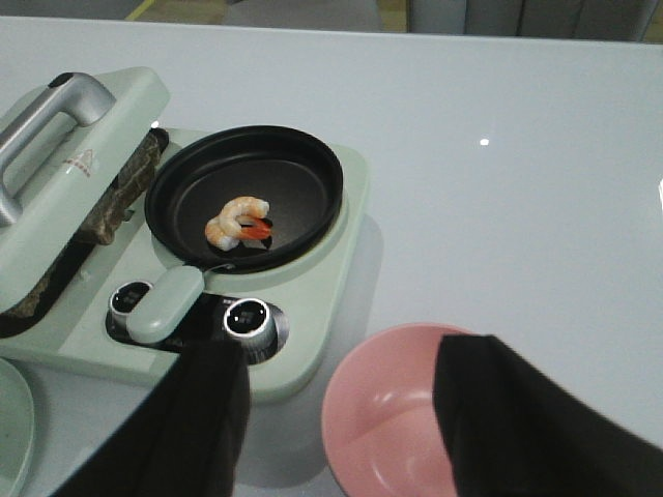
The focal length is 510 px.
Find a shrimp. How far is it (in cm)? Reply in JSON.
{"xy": [238, 223], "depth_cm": 41.7}
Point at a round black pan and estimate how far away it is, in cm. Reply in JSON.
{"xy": [277, 165], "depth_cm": 47.7}
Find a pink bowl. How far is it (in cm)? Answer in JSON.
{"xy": [385, 450], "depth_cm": 33.4}
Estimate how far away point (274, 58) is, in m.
0.727
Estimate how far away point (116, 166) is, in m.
0.406
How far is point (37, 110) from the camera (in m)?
0.365
